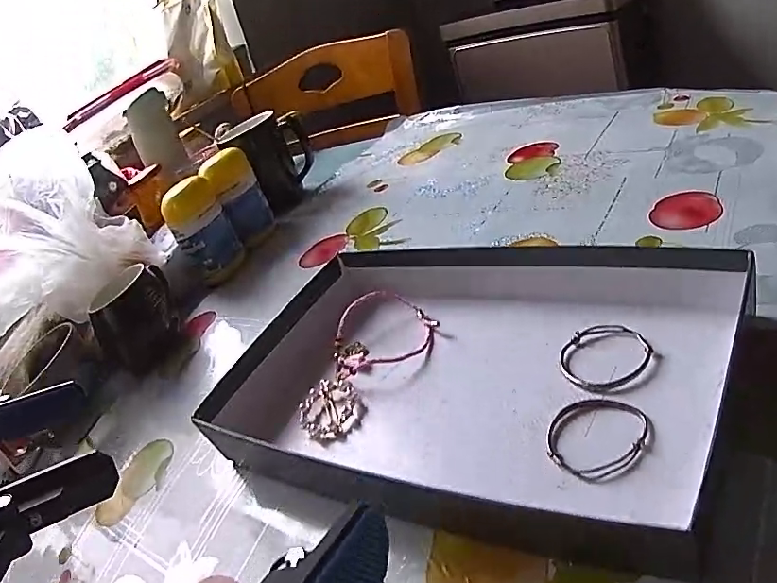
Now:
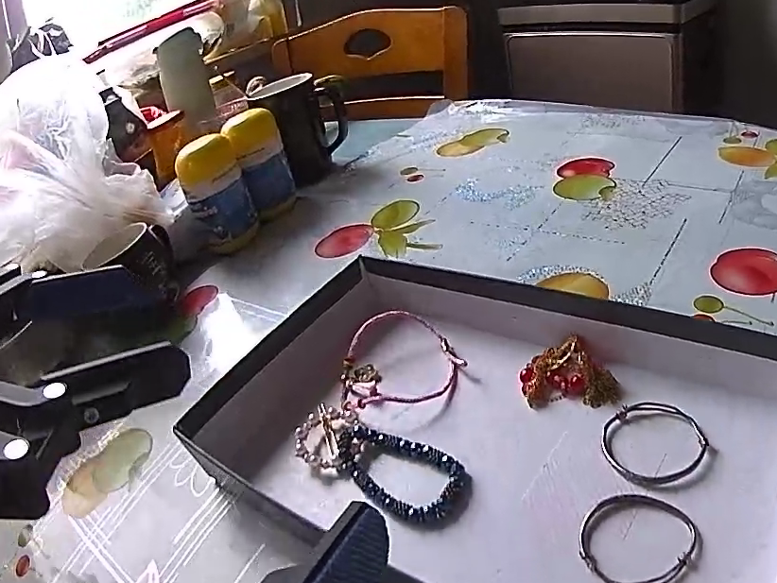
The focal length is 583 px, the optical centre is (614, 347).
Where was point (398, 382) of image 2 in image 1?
[383, 350]
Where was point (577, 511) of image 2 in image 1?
[543, 422]
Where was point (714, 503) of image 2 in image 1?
[662, 397]
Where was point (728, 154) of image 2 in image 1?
[662, 118]
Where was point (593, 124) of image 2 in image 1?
[536, 114]
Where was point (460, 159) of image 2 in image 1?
[420, 165]
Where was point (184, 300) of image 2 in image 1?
[187, 328]
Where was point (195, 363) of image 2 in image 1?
[203, 376]
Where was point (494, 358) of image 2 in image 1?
[463, 317]
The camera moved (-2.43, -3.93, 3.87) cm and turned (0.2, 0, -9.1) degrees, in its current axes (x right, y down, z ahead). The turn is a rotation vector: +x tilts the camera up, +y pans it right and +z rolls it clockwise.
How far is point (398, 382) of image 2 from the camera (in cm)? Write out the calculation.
Same point in image 1: (383, 350)
Lens distortion: too large to triangulate
Depth by eye ≈ 31.4 cm
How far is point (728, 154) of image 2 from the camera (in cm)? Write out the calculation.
Same point in image 1: (662, 118)
Lens distortion: too large to triangulate
Depth by eye ≈ 54.4 cm
